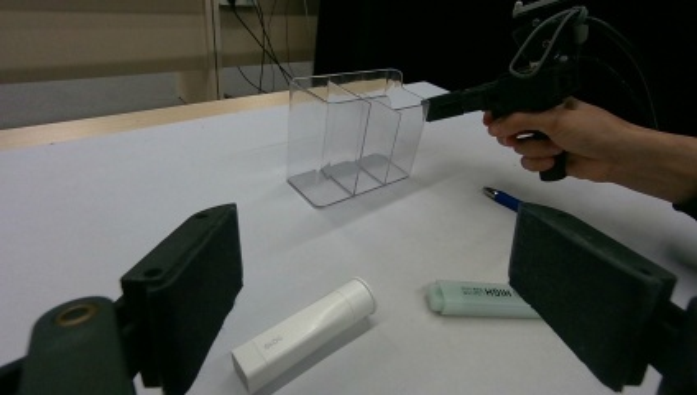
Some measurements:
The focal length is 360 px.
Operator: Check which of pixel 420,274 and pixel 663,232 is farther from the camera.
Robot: Pixel 663,232, it's more distant.
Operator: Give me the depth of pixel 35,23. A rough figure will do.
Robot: 1.2 meters from the camera.
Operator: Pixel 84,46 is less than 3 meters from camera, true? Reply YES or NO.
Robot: YES
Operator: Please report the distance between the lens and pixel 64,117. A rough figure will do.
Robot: It's about 1.7 meters away.
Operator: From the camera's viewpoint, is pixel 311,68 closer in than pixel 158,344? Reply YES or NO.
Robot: NO
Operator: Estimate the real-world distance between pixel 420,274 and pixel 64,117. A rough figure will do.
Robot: Estimated: 2.1 meters.
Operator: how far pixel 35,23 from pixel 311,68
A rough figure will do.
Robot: About 1.1 meters apart.
